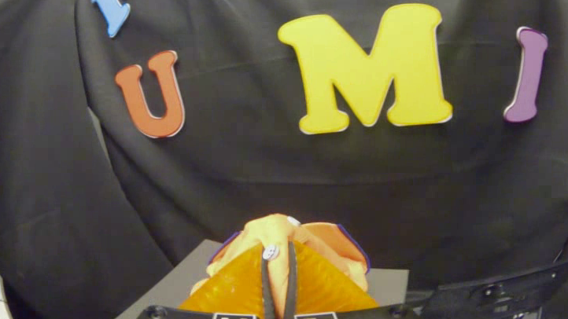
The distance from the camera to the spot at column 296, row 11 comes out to 17.6 inches.
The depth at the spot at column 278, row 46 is 19.8 inches.
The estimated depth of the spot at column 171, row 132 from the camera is 28.1 inches.
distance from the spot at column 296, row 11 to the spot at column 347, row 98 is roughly 9.8 inches
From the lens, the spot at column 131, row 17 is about 21.3 inches away.
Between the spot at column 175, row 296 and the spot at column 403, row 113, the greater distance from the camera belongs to the spot at column 403, row 113.
